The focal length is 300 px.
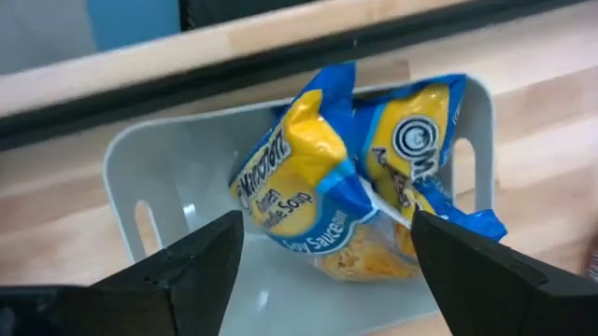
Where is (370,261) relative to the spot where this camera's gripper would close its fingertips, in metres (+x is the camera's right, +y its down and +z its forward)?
(0.026, 0.028, 0.048)

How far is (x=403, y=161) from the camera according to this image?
6.34 inches

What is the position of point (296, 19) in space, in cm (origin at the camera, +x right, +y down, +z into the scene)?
(-0.3, -10.2, 20.2)

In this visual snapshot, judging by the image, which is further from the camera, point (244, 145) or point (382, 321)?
point (244, 145)

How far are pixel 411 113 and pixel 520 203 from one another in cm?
19.6

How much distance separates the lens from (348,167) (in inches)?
4.09

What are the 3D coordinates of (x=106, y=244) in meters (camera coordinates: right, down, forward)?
(-0.144, 0.054, 0.221)

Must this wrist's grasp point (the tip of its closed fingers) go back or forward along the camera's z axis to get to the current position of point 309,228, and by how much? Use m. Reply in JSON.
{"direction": "forward", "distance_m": 0.027}

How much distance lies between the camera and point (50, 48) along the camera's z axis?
2.928 ft

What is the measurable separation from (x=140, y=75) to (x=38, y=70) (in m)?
0.064

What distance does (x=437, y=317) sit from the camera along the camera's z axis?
287mm

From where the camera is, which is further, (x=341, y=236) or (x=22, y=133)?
(x=22, y=133)

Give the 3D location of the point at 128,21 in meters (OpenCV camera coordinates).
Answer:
(-0.509, -0.439, 0.880)

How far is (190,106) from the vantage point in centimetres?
20.3

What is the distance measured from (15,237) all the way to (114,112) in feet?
0.386

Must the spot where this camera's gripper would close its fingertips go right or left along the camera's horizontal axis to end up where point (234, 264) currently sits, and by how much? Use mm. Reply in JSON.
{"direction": "left", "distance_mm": 31}

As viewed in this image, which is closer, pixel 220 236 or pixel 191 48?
pixel 220 236

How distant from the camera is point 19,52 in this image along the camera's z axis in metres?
0.883

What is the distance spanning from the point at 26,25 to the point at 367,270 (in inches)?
46.97

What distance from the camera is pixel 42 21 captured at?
87.6 centimetres

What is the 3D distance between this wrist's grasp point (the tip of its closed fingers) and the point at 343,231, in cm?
2.2

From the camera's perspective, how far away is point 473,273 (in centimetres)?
7.4

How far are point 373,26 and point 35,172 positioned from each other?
24.9cm

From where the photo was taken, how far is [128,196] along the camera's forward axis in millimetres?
154

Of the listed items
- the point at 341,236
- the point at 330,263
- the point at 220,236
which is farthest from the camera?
the point at 330,263

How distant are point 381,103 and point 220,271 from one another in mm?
124

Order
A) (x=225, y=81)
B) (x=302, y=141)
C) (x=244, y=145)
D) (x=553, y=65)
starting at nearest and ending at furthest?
(x=302, y=141) < (x=225, y=81) < (x=244, y=145) < (x=553, y=65)
